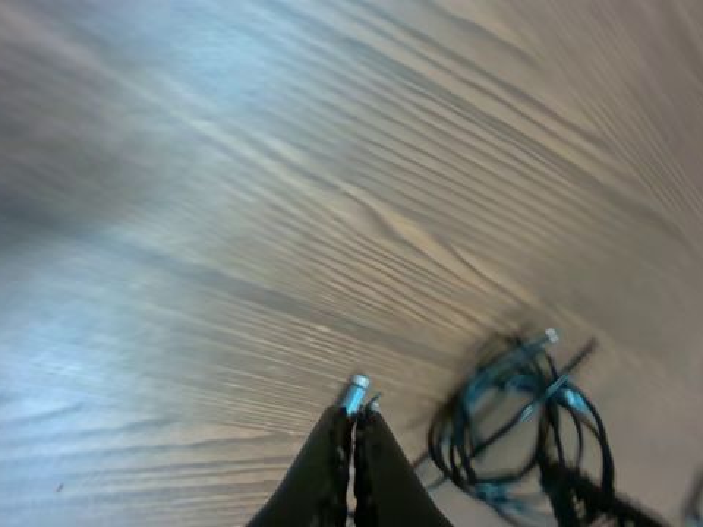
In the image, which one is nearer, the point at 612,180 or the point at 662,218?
the point at 612,180

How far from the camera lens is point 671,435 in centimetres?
66.7

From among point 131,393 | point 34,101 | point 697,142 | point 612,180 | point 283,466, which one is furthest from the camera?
point 697,142

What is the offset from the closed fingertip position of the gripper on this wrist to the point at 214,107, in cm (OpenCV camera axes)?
(-6.1, -10.3, 11.6)

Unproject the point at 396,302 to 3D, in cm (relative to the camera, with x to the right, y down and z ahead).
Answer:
(2.9, 2.5, 31.1)

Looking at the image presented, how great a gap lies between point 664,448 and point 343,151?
0.709 m

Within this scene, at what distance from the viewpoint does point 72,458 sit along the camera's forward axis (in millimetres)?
252

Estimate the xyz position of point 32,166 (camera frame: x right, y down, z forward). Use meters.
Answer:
(-0.127, -0.039, 0.190)

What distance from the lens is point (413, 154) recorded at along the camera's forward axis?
270 millimetres

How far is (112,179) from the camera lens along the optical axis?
205 mm

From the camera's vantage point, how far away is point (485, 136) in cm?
28.8

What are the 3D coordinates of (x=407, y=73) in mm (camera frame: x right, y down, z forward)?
(29, -99, 247)

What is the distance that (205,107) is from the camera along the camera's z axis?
0.688 ft

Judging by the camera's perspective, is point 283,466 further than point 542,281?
No

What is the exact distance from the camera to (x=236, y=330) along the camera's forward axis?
0.869 ft

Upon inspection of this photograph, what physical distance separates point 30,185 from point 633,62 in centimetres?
36.3

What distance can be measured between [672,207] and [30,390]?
495 mm

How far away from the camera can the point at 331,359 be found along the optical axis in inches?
12.06

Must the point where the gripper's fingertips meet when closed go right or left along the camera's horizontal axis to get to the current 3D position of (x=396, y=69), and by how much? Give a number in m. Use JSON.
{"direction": "right", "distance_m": 0.022}

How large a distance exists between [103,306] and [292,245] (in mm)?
96

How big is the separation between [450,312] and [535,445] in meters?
0.235

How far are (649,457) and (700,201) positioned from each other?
41.4cm

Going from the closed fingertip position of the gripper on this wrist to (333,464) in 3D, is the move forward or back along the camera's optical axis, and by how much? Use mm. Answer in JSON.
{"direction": "back", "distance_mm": 27}

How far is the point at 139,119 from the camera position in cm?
20.0

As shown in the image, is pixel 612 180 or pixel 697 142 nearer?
pixel 612 180

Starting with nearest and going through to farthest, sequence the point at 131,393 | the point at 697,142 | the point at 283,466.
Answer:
the point at 131,393
the point at 283,466
the point at 697,142

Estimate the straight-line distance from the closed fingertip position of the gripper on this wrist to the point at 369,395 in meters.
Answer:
0.251
